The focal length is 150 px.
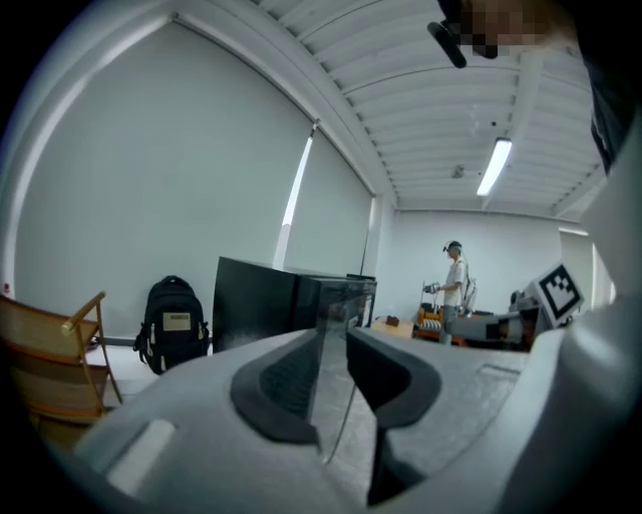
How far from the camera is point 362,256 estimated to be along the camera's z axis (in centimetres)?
274.5

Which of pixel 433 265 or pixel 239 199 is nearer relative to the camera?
pixel 239 199

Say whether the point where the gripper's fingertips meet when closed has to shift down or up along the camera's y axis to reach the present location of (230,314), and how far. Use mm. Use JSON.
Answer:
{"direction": "down", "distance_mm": 101}

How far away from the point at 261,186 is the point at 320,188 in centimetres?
75.2

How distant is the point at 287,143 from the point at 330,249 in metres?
1.265

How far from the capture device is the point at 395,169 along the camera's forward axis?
245.8cm

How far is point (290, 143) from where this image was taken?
1210mm

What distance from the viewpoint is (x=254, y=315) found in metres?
0.285

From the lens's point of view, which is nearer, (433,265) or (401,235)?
(433,265)

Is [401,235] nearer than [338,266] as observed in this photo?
No

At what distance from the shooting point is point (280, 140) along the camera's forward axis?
1.122 meters

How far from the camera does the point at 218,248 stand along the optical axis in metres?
0.864

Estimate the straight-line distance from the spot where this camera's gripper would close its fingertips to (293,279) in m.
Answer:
0.150

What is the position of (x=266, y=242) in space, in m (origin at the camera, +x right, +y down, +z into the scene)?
(-0.483, -0.108, 1.163)

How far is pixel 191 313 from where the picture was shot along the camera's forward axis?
1.989ft

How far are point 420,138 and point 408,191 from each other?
155.2 centimetres

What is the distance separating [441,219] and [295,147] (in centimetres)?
352.1

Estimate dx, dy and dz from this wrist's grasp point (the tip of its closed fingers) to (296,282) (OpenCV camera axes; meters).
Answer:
(-0.057, -0.009, 0.133)

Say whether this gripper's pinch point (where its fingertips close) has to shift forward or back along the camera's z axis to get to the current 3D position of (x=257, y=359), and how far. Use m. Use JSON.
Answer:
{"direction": "back", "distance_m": 0.046}

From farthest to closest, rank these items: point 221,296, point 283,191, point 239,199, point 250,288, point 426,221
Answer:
point 426,221 → point 283,191 → point 239,199 → point 221,296 → point 250,288

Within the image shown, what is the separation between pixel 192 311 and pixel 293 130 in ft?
5.521

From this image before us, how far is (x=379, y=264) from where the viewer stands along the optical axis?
2895mm

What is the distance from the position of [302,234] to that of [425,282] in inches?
118.61

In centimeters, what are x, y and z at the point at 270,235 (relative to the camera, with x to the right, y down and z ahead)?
(-46.0, -16.7, 118.8)

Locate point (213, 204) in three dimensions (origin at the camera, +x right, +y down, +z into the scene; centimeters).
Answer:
(-72.0, -32.8, 80.3)

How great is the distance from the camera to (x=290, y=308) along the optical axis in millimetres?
239

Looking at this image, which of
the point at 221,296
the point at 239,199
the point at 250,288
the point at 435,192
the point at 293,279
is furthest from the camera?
the point at 435,192
